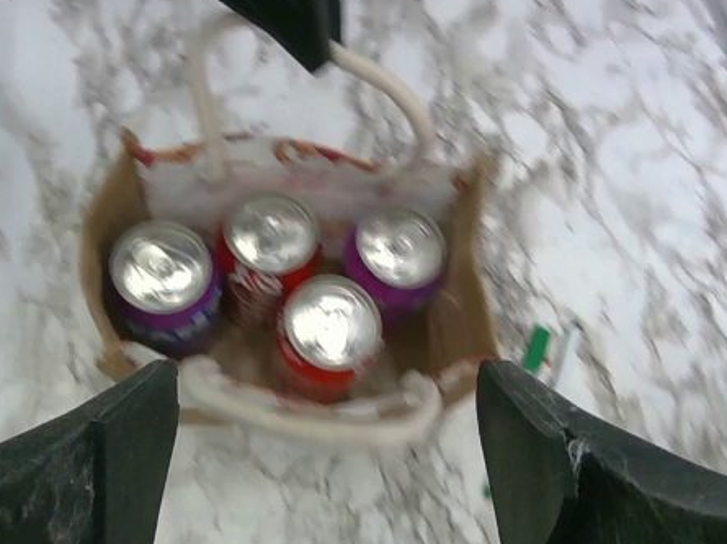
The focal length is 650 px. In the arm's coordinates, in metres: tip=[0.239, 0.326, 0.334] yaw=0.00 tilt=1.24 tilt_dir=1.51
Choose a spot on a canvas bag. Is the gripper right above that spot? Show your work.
Canvas bag: at (188, 183)
Where the gripper would land: (258, 479)
Error right in the picture: about -0.054 m
Error up in the picture: about 0.159 m
Picture right, in the arm's axes = (cos(yaw), sin(yaw)) = (cos(0.00), sin(0.00)) = (1.000, 0.000)
Picture up, in the arm's axes = (-sin(yaw), cos(yaw)) = (0.000, 1.000)
Move = error right * picture right + error up * picture up = -0.054 * (1.000, 0.000) + 0.159 * (0.000, 1.000) = (-0.054, 0.159) m
Target = tip + move = (0.239, 0.326) + (-0.054, 0.159) = (0.185, 0.485) m
Length of the move = sqrt((-0.054)^2 + 0.159^2) = 0.168 m
Lined up (within 0.02 m)? 0.168 >= 0.02, so no
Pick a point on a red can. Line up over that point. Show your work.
Red can: at (268, 252)
Where the gripper would land: (258, 479)
Error right in the picture: about -0.005 m
Error up in the picture: about 0.118 m
Picture right, in the arm's axes = (cos(yaw), sin(yaw)) = (cos(0.00), sin(0.00)) = (1.000, 0.000)
Picture up, in the arm's axes = (-sin(yaw), cos(yaw)) = (0.000, 1.000)
Move = error right * picture right + error up * picture up = -0.005 * (1.000, 0.000) + 0.118 * (0.000, 1.000) = (-0.005, 0.118) m
Target = tip + move = (0.239, 0.326) + (-0.005, 0.118) = (0.234, 0.444) m
Length of the move = sqrt((-0.005)^2 + 0.118^2) = 0.118 m
Lined up before the move (within 0.02 m)? 0.118 >= 0.02, so no
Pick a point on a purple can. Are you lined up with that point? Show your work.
Purple can: at (164, 272)
Where the gripper would land: (258, 479)
Error right in the picture: about -0.063 m
Error up in the picture: about 0.102 m
Picture right, in the arm's axes = (cos(yaw), sin(yaw)) = (cos(0.00), sin(0.00)) = (1.000, 0.000)
Picture up, in the arm's axes = (-sin(yaw), cos(yaw)) = (0.000, 1.000)
Move = error right * picture right + error up * picture up = -0.063 * (1.000, 0.000) + 0.102 * (0.000, 1.000) = (-0.063, 0.102) m
Target = tip + move = (0.239, 0.326) + (-0.063, 0.102) = (0.176, 0.428) m
Length of the move = sqrt((-0.063)^2 + 0.102^2) = 0.120 m
Lined up (within 0.02 m)? 0.120 >= 0.02, so no
